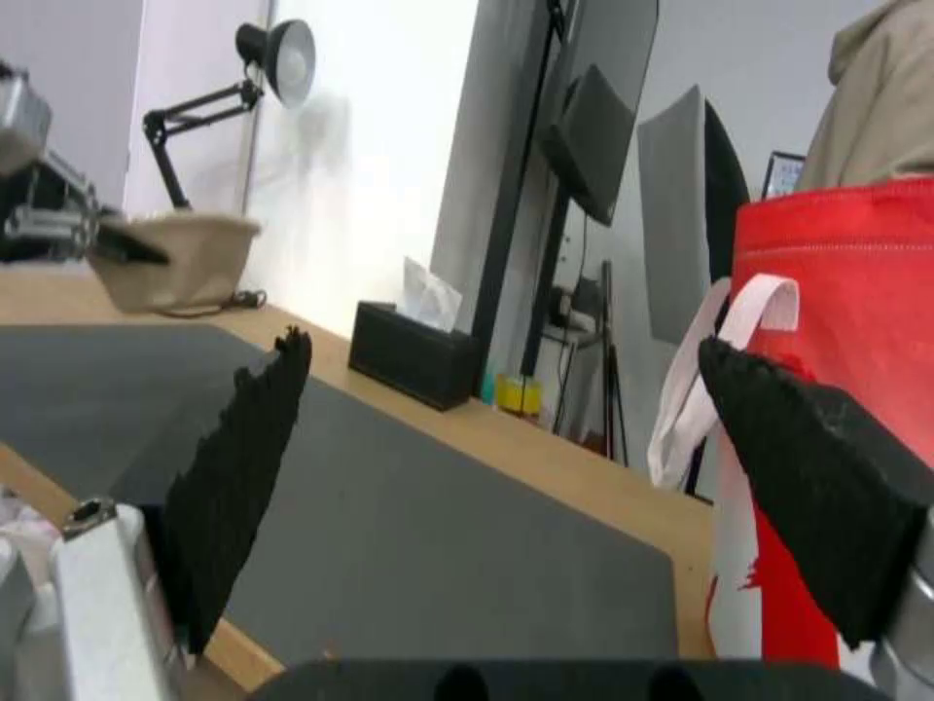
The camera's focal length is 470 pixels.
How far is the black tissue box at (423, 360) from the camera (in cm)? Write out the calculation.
Real size ≈ 22.8 cm
Edge pixels: (353, 332), (473, 380)
Size in pixels = √((473 - 353)² + (380 - 332)²) = 129 px
Distance from the camera = focal length × real size / size in pixels = 470 × 22.8 / 129 = 83.1 cm
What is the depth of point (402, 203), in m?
1.004
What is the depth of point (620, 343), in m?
2.980
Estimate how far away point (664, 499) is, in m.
0.710
